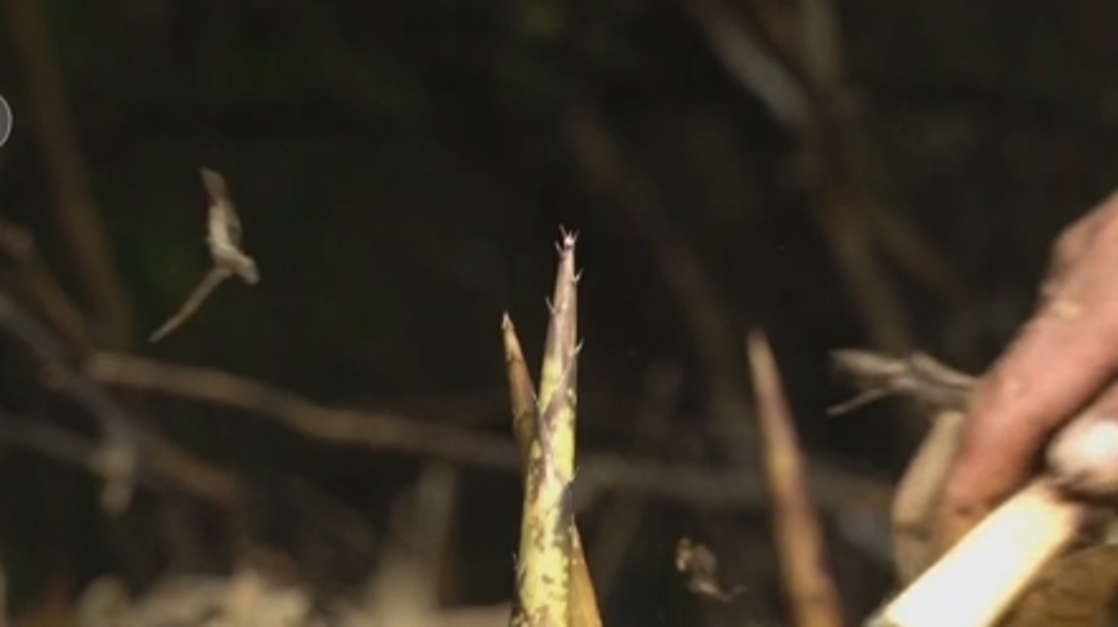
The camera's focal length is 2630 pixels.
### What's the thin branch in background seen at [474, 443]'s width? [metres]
0.009 m

